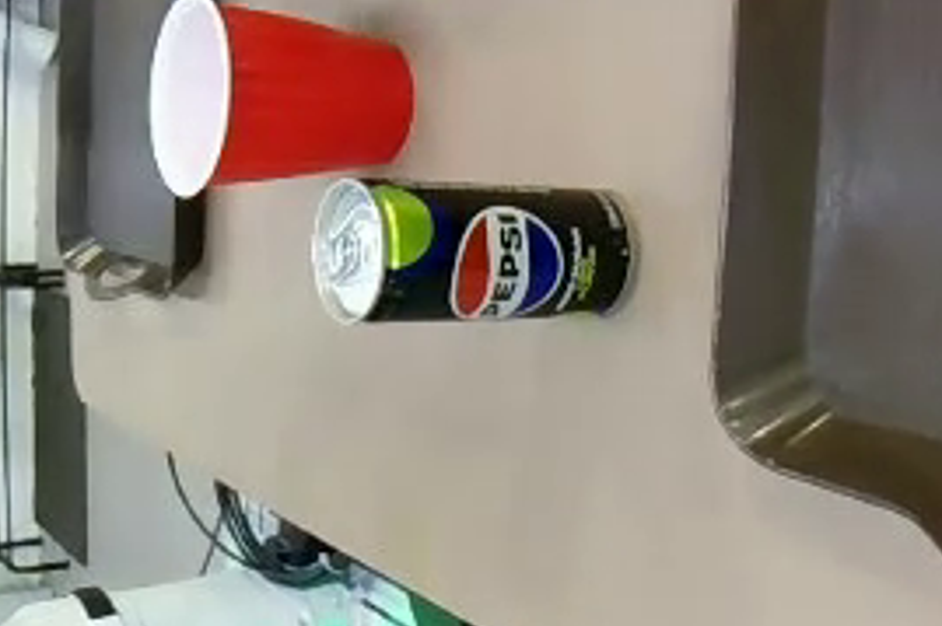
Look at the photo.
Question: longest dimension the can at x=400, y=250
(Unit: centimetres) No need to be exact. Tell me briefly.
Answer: 12 centimeters or so.

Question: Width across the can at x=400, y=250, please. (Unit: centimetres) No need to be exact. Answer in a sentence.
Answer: I'd estimate 5 centimeters.

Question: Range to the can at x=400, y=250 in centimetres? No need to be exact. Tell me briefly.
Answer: Roughly 42 centimeters from the viewpoint.

